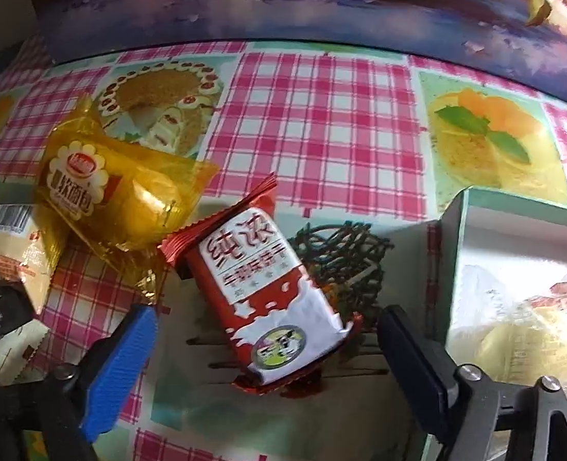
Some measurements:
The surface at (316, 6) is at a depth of 18.2 centimeters.
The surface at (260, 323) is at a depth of 11.1 centimeters.
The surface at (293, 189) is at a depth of 15.9 centimeters.
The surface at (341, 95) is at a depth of 18.2 centimeters.
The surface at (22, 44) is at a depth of 29.6 centimeters.
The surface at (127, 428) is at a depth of 11.7 centimeters.
